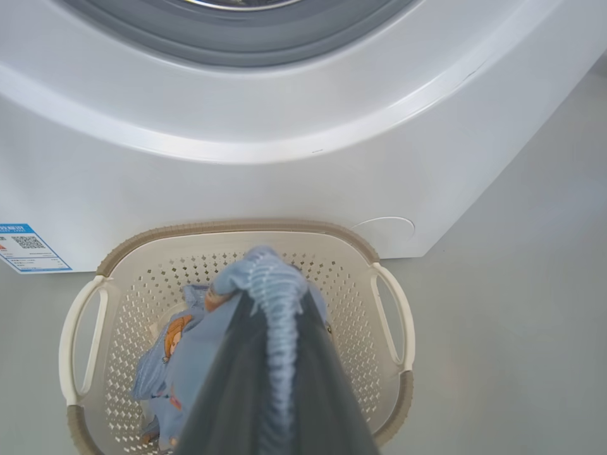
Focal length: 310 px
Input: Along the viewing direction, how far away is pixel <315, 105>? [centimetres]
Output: Its depth is about 26.0 cm.
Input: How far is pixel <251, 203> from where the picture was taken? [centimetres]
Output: 32.9 cm from the camera.
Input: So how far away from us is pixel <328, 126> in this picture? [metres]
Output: Maybe 0.278 m.
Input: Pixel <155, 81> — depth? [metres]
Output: About 0.219 m from the camera.
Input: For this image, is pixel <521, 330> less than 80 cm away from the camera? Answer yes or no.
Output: yes
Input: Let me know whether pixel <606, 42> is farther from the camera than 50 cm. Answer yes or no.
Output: no
